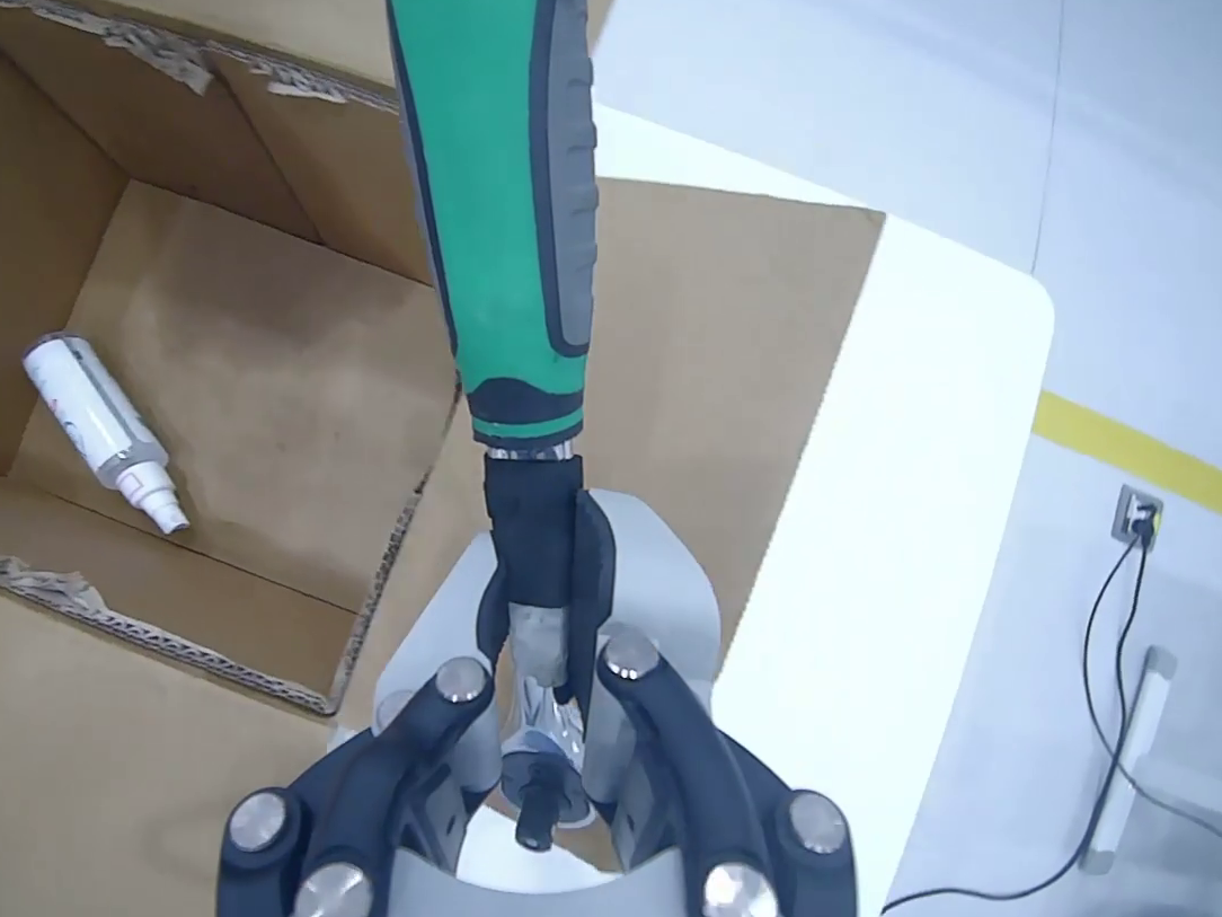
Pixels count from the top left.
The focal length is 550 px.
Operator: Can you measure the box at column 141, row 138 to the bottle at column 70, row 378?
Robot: ~14.6 centimeters.
